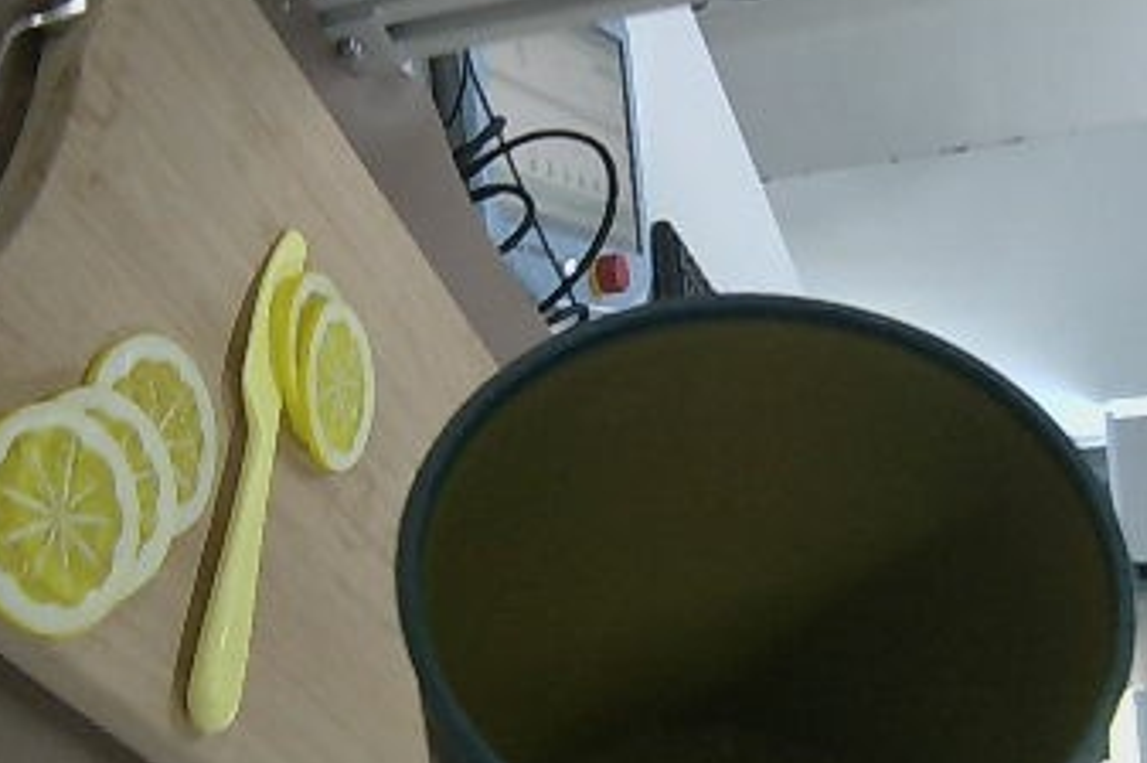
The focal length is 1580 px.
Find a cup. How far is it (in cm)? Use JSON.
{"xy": [764, 594], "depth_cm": 22.6}
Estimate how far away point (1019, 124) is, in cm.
247.2
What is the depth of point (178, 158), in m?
0.48
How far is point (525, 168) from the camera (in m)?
1.00
